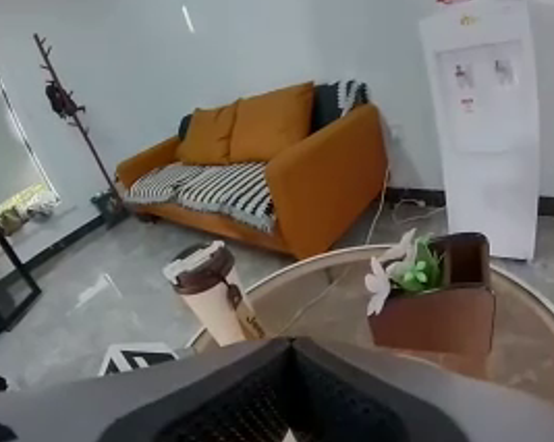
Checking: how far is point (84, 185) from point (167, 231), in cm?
My estimate is 122.5 centimeters.
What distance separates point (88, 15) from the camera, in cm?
Estimated at 239.1 centimeters.
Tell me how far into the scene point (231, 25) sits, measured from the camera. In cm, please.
Looks like 158.0 centimeters.
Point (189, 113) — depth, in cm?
I'd say 229.4 centimeters.
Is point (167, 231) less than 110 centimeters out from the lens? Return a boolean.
False
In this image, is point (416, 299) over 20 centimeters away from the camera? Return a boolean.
True
